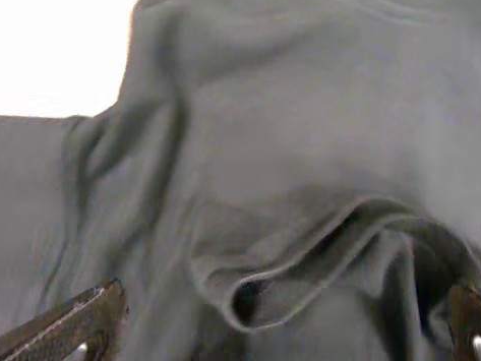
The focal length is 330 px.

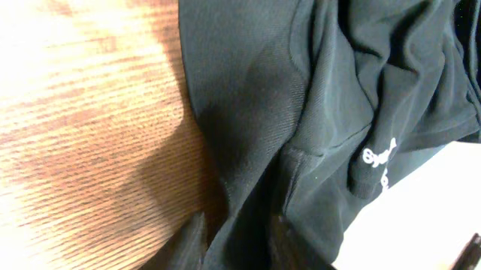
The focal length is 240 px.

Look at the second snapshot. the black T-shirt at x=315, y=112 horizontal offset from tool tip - 3.8 centimetres right
